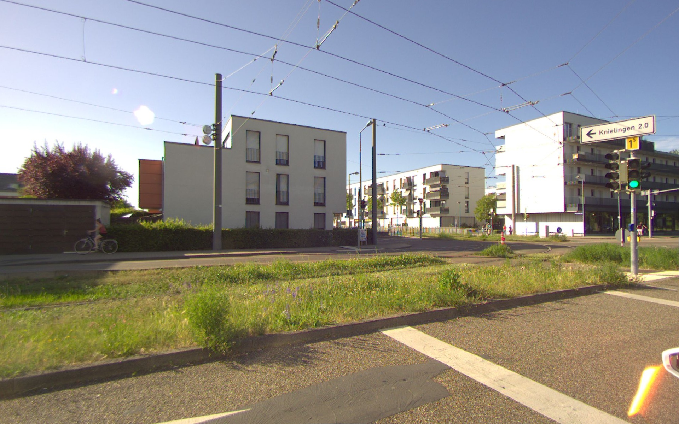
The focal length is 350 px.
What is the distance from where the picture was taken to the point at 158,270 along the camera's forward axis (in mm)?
10144

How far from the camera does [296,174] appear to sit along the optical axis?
1075 inches

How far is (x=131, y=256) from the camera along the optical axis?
15.2 meters

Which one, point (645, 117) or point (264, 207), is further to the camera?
point (264, 207)

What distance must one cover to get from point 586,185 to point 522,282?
53928 millimetres

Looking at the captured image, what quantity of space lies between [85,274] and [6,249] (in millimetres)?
10932

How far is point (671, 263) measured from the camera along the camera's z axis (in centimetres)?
1103

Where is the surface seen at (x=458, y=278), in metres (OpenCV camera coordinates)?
(2.44, 1.29, 7.34)

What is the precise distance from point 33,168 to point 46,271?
57.6ft

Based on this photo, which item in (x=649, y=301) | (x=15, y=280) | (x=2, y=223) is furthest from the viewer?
(x=2, y=223)

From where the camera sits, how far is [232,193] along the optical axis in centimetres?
2473

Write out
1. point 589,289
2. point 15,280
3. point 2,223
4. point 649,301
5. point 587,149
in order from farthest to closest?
point 587,149 > point 2,223 > point 15,280 > point 589,289 > point 649,301

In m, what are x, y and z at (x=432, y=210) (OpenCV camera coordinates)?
(18.21, -0.88, 70.42)

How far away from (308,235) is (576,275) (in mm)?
17472

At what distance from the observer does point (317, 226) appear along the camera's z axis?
78.6 ft

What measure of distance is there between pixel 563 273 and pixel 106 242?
18851 millimetres

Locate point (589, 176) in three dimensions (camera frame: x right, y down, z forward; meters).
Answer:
(35.86, -5.35, 50.41)

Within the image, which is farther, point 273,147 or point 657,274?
point 273,147

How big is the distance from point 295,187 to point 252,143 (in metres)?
4.51

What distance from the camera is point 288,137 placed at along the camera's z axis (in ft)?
88.7

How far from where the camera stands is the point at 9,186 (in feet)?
180

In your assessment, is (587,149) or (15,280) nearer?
(15,280)

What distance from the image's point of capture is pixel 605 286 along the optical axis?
24.6 ft
